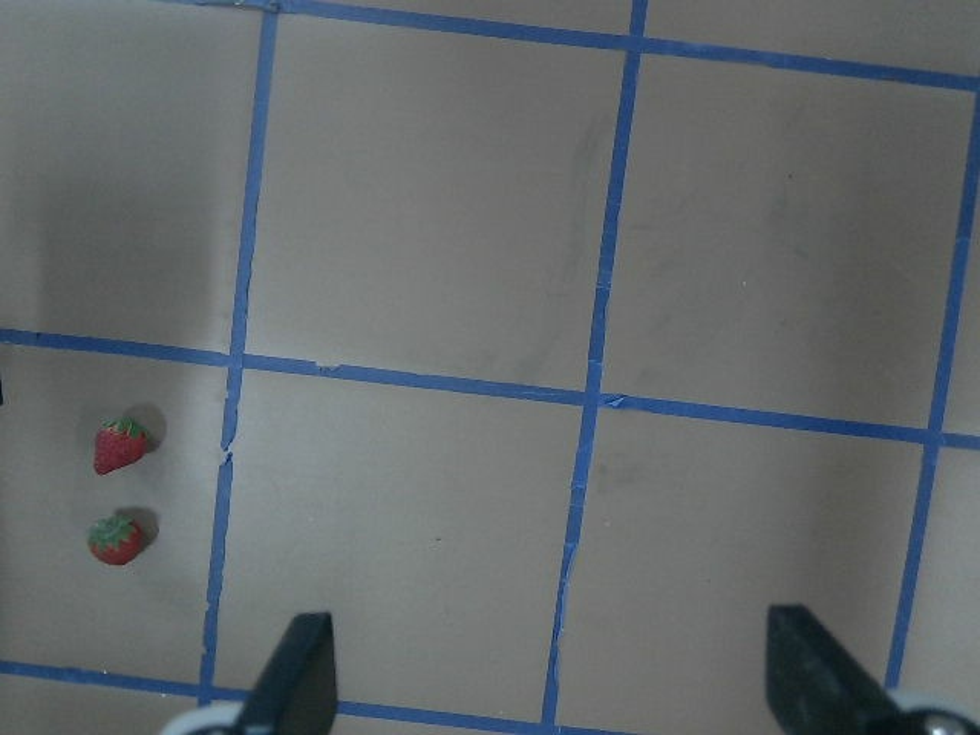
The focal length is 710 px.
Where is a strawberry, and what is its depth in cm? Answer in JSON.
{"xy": [120, 440], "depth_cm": 46.0}
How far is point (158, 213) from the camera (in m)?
0.477
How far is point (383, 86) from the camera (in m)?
0.469
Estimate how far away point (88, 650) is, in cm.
50.0
